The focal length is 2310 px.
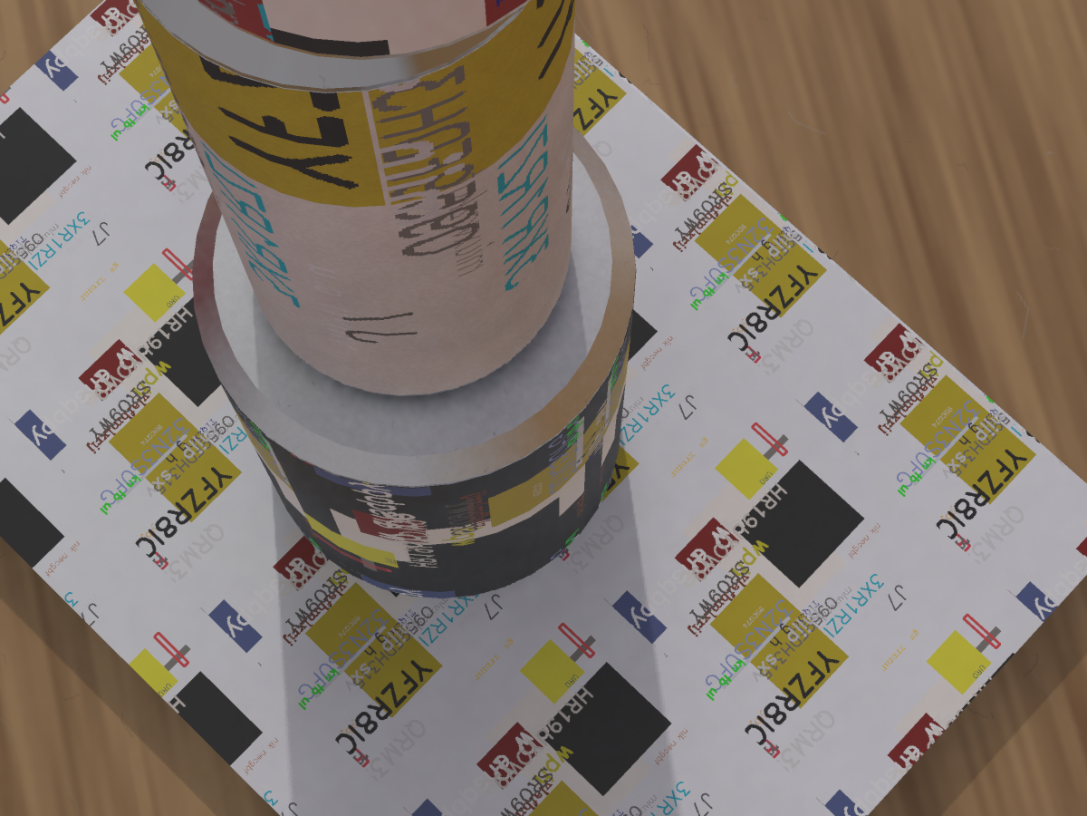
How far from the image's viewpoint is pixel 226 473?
0.486m

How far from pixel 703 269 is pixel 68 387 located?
0.138 meters

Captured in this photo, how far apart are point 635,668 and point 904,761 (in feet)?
0.189

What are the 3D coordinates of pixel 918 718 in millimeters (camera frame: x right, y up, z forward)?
(77, -63, 472)

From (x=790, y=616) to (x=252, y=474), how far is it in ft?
0.381

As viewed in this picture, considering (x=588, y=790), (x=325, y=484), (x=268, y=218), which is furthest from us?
(x=588, y=790)

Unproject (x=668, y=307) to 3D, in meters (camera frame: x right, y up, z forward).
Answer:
(0.027, 0.021, 0.495)

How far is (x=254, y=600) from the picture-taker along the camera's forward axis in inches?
18.86

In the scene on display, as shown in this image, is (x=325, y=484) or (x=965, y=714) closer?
(x=325, y=484)

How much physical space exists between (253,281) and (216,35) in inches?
4.13

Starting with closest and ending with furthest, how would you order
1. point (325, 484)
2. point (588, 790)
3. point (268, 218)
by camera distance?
1. point (268, 218)
2. point (325, 484)
3. point (588, 790)

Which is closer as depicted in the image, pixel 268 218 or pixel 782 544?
pixel 268 218

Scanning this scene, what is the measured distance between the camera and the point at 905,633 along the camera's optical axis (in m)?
0.476

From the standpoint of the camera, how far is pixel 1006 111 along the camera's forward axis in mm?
516

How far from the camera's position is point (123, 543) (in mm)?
482

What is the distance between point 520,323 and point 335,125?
10.3 centimetres

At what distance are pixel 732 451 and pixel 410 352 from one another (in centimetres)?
15.2

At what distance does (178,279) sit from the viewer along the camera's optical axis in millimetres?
497

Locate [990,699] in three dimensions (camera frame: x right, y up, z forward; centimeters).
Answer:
(9.3, -6.1, 48.2)

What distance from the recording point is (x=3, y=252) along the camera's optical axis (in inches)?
19.65

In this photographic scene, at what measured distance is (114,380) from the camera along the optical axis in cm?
49.1

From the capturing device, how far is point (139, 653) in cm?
47.6
